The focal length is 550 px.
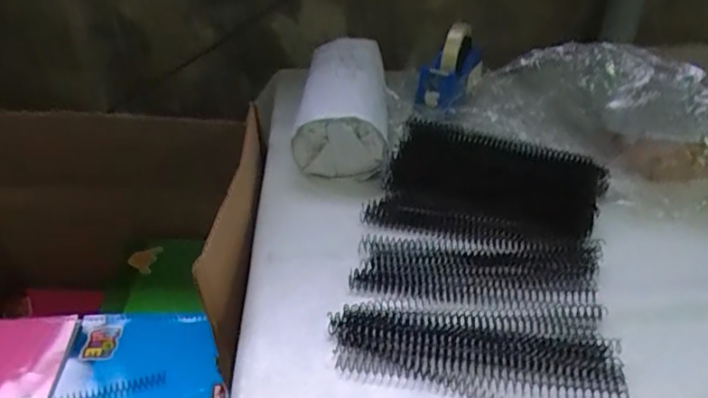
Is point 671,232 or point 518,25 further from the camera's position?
point 518,25

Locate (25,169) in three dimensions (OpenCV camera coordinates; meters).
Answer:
(-0.407, -0.036, 0.687)

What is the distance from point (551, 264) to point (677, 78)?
10.14 inches

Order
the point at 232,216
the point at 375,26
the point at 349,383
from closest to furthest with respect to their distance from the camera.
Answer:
the point at 349,383 < the point at 232,216 < the point at 375,26

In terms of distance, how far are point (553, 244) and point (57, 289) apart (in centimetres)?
72.1

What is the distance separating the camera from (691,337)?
46.4cm

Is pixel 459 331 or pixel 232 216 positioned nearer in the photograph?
pixel 459 331

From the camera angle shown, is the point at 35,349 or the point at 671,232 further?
the point at 35,349

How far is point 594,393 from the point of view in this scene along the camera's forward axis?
0.418 m

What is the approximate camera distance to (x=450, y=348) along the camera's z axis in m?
0.449

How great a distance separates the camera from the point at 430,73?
0.739 meters

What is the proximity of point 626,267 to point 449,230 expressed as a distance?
16.9cm

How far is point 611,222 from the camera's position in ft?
1.898

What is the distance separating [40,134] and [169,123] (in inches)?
6.07

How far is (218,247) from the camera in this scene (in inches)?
19.71

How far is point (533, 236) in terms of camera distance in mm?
554

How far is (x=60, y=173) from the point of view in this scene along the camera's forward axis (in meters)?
0.683

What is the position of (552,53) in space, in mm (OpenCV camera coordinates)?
(224, -164, 627)

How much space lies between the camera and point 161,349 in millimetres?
634

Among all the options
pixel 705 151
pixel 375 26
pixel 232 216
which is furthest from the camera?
pixel 375 26

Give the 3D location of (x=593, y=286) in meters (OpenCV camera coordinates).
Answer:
(0.220, 0.080, 0.507)

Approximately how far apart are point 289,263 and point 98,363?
285 mm

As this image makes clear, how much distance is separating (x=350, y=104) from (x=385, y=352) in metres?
0.331
